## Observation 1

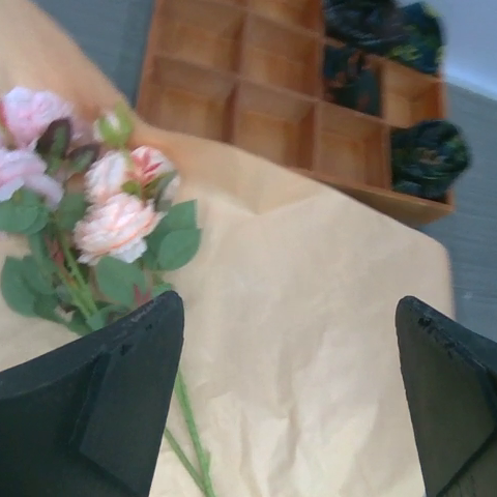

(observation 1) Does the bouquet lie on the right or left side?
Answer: Left
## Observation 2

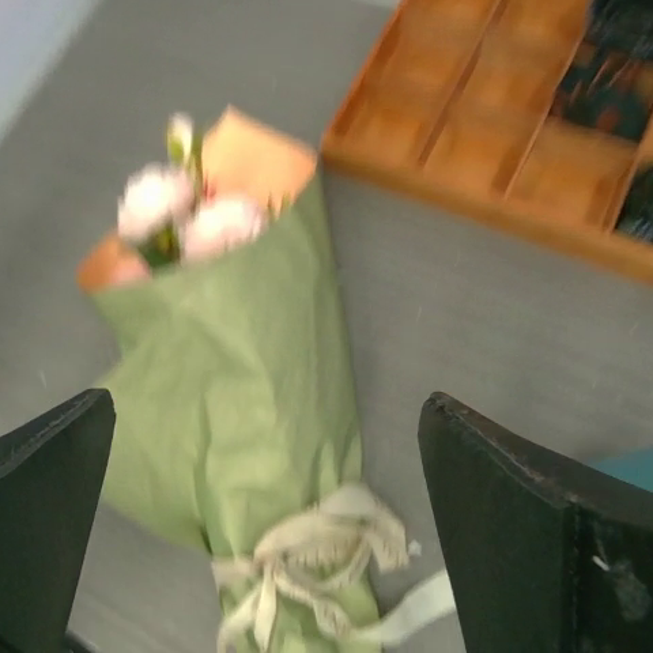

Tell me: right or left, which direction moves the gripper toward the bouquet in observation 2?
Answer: Left
